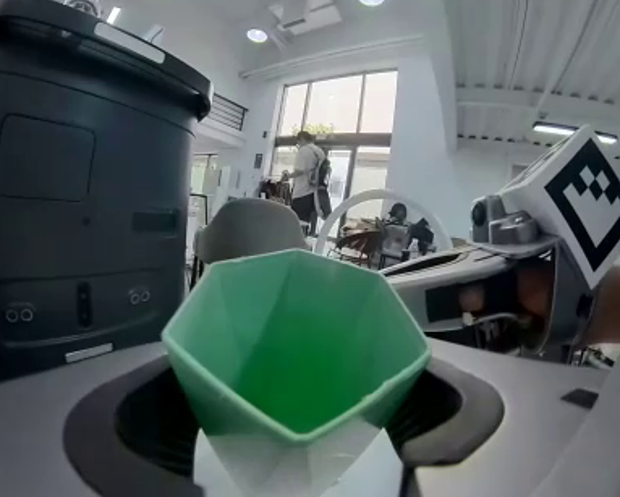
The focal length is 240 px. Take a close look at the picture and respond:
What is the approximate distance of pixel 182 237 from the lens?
530mm

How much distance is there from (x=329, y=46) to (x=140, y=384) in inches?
251.17

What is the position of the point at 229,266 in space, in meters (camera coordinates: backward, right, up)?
(-0.096, -0.033, -0.008)

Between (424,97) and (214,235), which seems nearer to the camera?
(214,235)

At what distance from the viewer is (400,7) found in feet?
11.321

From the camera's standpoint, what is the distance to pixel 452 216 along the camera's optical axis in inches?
165.92

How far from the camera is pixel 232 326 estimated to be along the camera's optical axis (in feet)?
0.341

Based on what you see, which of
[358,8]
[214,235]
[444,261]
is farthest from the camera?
[358,8]

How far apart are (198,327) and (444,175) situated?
501.7 centimetres

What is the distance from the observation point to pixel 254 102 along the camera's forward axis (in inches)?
235.72

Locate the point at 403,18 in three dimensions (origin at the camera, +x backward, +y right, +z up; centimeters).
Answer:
(-355.7, 205.0, 457.3)

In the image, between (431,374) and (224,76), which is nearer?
(431,374)

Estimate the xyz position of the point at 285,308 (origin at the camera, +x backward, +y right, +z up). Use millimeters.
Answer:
(-114, -11, -28)

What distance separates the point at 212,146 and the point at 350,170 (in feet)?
12.760

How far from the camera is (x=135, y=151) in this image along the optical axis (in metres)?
0.359

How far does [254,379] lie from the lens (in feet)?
0.396

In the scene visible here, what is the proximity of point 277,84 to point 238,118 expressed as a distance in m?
1.469

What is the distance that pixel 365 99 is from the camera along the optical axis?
191.06 inches

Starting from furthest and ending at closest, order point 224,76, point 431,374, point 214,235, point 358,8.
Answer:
1. point 224,76
2. point 358,8
3. point 214,235
4. point 431,374

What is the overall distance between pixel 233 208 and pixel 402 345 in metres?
0.725

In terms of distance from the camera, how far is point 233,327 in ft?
0.345

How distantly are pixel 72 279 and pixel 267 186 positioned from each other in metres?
5.712

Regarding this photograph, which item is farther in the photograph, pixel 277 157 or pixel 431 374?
pixel 277 157
